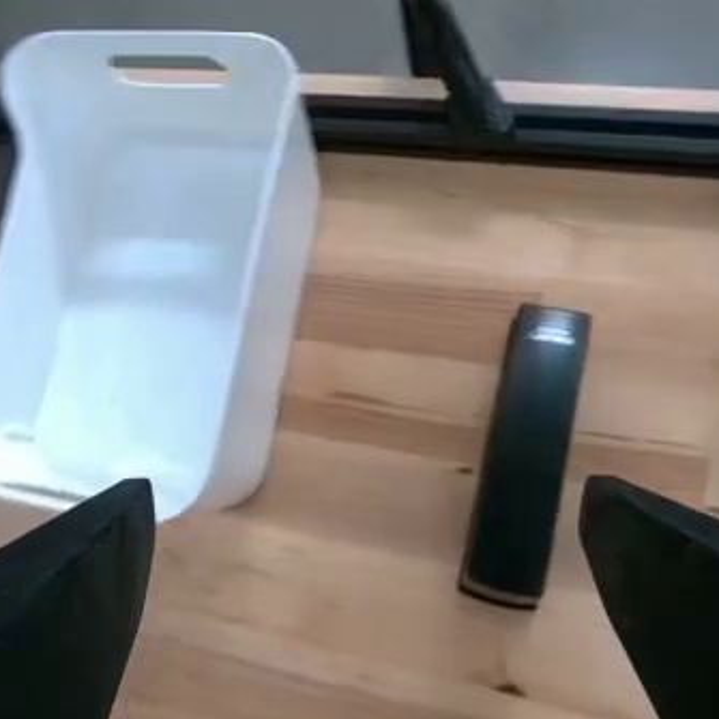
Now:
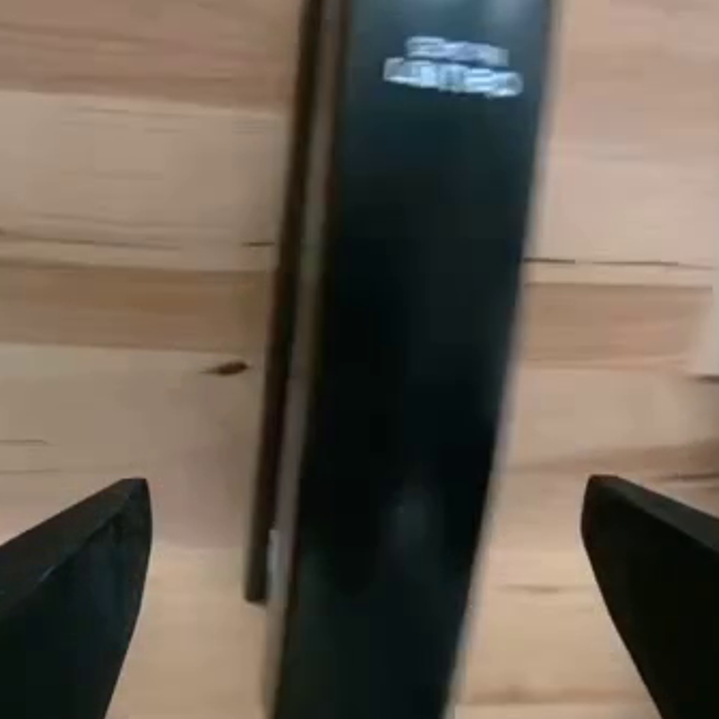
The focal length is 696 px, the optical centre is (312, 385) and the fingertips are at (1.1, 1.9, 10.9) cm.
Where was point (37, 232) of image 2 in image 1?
[395, 403]
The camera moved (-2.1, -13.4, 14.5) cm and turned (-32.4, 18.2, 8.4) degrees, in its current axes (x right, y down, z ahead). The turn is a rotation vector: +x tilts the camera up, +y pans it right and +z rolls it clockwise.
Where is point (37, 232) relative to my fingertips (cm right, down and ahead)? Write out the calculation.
Same point in image 1: (395, 403)
Lens distortion: small
Without the rotation = (395, 403) rotated by (32.4, -18.2, -8.4) degrees = (129, -34)
Parallax in y = -34 - 232 = -266 px
Pixels from centre = -34 - 385 = -419 px
Depth = (focal length · move down - pixels from centre · move ahead) / parallax = (696 · (-13.4) - (-419) · 14.5) / (-266) = (-9326.4 - (-6075.5)) / (-266) = -3250.9 / (-266) = 12.2 cm
Right of the camera = (x - centre x) · depth / focal length = (37 - 312) · 12.2 / 696 = -4.8 cm
Down from the camera = (y - centre y) · depth / focal length = (232 - 385) · 12.2 / 696 = -2.7 cm
Offset = (right, down, depth) - fingertips = (-4.8, -2.7, 12.2) - (1.1, 1.9, 10.9) = (-5.9, -4.6, 1.3) cm
Between the fingers? no
